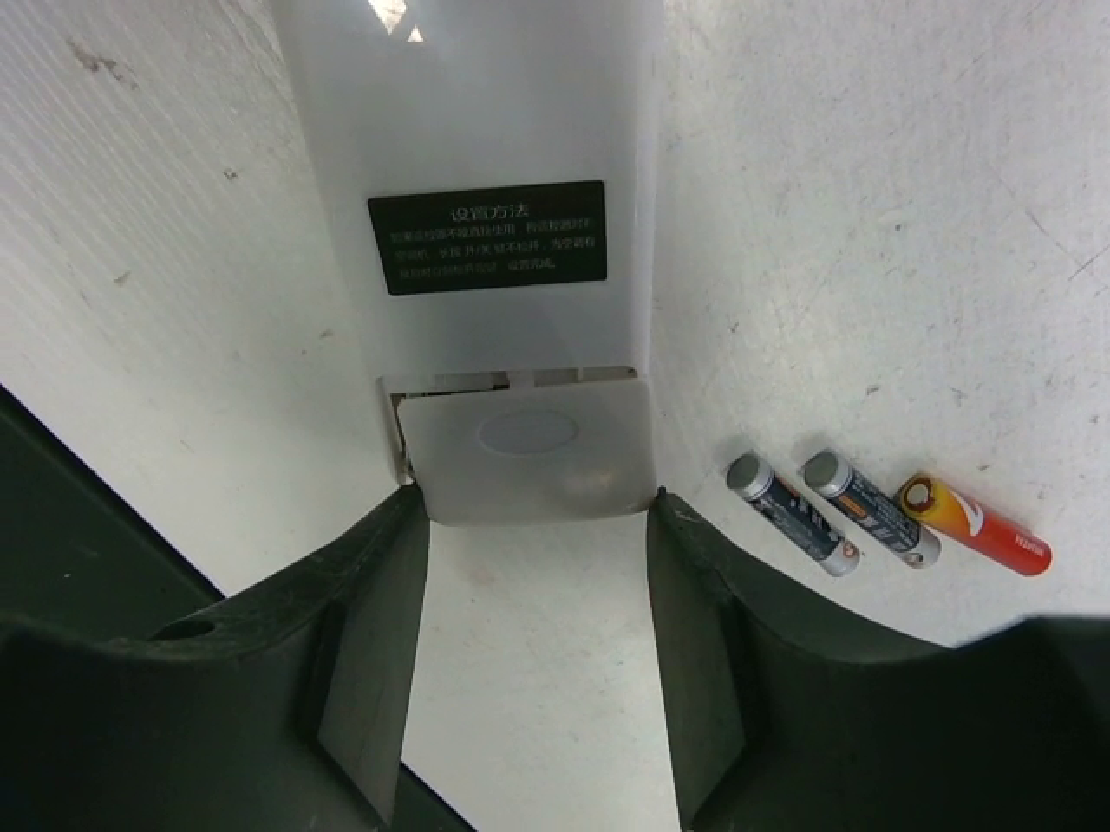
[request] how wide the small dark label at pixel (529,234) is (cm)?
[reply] About 1.6 cm, judging by the image.
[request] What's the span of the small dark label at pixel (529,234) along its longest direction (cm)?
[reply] 3.7 cm.
